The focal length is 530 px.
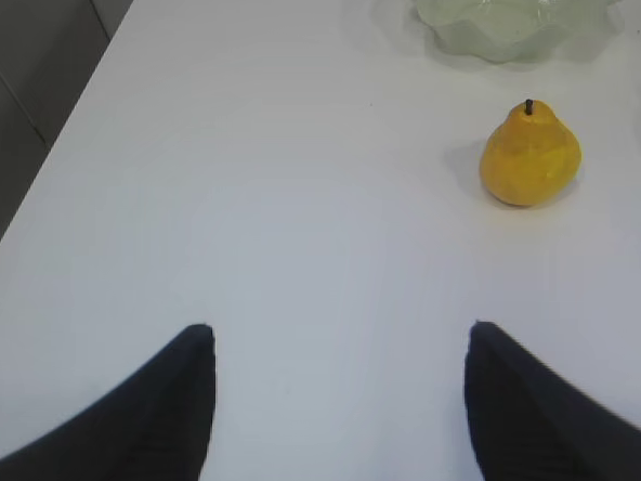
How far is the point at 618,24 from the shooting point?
55.9 cm

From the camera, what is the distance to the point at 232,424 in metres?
0.34

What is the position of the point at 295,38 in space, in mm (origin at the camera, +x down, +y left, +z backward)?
(-223, 28, -581)

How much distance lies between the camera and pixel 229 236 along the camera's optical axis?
42.8 centimetres

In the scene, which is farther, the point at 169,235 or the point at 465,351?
the point at 169,235

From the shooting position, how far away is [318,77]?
53.9 cm

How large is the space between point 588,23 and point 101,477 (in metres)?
0.59

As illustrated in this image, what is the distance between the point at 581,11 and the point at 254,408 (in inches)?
19.77

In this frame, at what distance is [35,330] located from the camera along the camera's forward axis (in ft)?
1.28

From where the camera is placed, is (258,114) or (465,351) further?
(258,114)

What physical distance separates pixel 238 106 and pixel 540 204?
11.49 inches

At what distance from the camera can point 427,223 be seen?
42.4 centimetres

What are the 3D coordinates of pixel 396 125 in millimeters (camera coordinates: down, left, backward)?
(-107, -71, -491)

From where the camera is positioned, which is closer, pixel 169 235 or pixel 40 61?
pixel 169 235

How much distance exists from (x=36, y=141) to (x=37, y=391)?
80.7cm

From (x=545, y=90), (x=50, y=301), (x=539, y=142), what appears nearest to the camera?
(x=539, y=142)

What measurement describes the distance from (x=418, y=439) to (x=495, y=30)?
0.44m

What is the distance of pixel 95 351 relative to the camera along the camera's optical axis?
37.8 centimetres

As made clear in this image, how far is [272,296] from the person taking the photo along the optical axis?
1.296 feet

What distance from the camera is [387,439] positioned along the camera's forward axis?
0.33 meters

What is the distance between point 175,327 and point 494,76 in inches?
15.04

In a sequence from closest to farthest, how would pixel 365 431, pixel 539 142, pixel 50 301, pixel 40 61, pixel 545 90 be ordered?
pixel 365 431 → pixel 539 142 → pixel 50 301 → pixel 545 90 → pixel 40 61

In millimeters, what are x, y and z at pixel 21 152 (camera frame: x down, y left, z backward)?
(-163, 550, -993)
